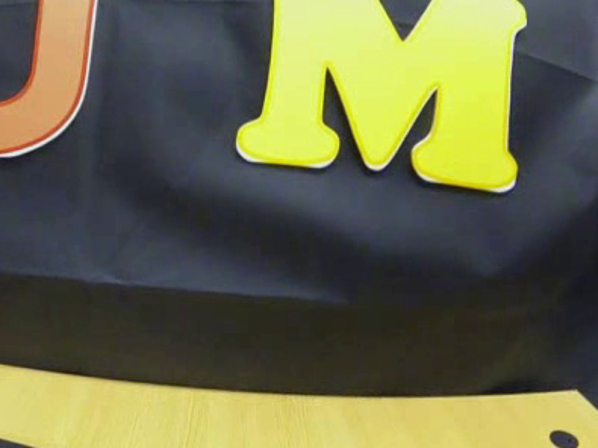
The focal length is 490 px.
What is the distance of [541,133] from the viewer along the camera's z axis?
574mm

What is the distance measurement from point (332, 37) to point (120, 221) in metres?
0.333

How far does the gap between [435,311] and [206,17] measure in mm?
487

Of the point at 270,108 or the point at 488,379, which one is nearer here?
the point at 270,108

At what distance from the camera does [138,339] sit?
56.5cm

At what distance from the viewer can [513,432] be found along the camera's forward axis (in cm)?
61.2

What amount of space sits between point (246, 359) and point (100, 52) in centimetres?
46.3

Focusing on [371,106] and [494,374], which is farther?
[494,374]

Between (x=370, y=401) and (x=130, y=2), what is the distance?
2.180 ft

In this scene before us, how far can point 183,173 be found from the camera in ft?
1.678

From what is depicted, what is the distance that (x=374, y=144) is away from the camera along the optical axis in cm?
53.3

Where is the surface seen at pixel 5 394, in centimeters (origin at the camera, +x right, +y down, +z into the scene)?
(-37.2, 24.7, 50.2)

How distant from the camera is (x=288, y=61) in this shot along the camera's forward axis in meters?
0.499

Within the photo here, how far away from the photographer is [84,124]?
0.486 m

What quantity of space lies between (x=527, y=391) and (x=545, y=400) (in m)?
0.049

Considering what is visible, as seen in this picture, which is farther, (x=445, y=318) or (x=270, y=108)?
(x=445, y=318)

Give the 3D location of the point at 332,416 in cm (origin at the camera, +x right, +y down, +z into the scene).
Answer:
(5.5, 28.8, 60.2)

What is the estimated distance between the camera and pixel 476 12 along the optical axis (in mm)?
518

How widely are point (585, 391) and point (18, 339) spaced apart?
0.954m

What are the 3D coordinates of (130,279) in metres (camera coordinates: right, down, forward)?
(-0.191, 0.071, 0.525)

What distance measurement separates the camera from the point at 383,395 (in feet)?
2.191
